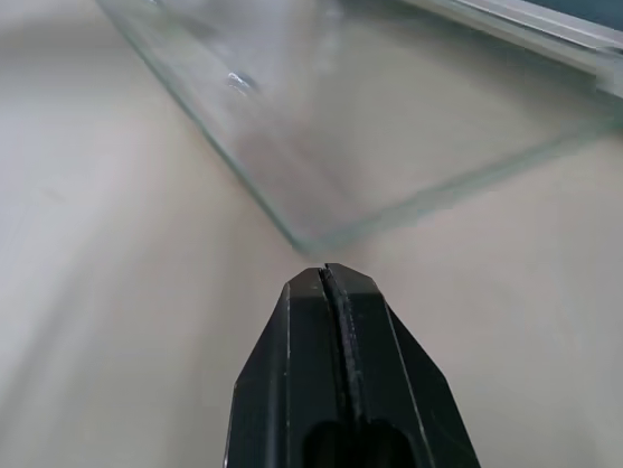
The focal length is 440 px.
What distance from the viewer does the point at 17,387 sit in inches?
5.24

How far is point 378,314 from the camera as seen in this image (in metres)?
0.070

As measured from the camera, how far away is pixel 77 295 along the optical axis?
156 millimetres

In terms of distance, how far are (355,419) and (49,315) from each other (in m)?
0.135

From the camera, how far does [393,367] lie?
0.063 metres

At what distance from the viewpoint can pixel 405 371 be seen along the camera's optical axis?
0.205 ft

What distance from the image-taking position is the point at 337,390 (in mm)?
60

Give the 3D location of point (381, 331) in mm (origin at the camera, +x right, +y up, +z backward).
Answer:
(11, -15, -67)

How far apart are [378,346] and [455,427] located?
0.048ft

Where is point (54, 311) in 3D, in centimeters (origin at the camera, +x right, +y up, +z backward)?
(-9.1, -2.7, -15.2)

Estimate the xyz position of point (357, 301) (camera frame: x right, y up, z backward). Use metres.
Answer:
(0.007, -0.011, -0.072)

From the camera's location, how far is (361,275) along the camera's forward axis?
84mm

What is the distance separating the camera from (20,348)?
14.4 centimetres

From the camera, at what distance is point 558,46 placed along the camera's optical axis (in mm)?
198
